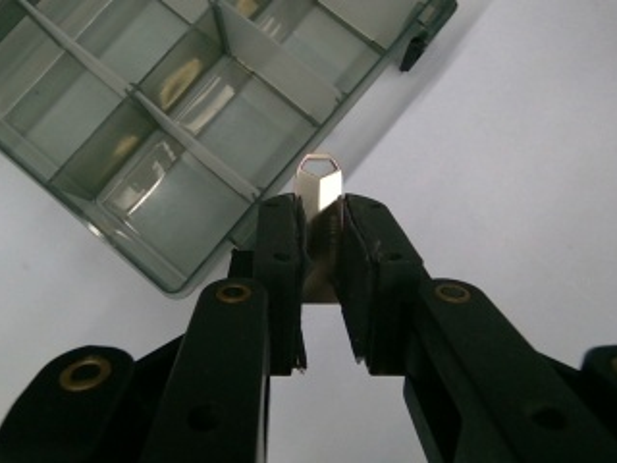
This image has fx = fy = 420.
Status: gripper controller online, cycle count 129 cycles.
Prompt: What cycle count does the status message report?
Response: The status message reports a cycle count of 129 cycles.

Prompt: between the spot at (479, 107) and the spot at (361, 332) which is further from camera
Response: spot at (479, 107)

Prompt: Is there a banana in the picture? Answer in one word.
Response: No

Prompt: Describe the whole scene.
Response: A black gripper holds a small, shiny metal object with an opening at one end. Behind it, a translucent grey box divided into compartments sits on a plain, pale surface.

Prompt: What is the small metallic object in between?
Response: The small metallic object is between the two black gripper fingers.

